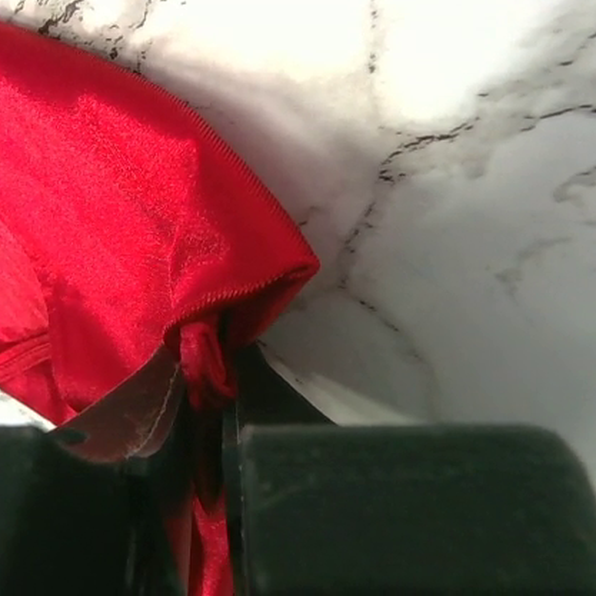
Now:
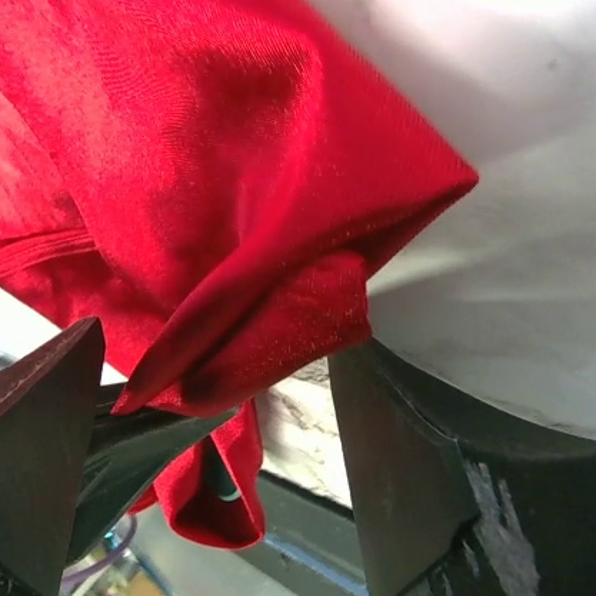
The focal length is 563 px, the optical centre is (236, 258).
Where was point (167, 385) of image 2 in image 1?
moved
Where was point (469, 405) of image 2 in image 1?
on the gripper
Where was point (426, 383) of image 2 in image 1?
on the gripper
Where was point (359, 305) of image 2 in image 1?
moved
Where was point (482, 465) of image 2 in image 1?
on the gripper
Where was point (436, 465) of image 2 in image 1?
on the gripper
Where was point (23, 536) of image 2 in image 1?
on the gripper
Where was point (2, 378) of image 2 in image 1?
on the gripper
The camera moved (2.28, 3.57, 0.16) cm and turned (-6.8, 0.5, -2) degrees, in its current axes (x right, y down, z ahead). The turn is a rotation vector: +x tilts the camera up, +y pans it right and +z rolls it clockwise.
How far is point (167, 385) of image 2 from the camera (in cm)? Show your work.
Same point in image 1: it moved, so can't triangulate
Estimated depth ≈ 13.9 cm
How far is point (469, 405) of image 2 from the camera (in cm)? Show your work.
Same point in image 1: it moves with the camera, so can't triangulate
Estimated depth ≈ 8.8 cm
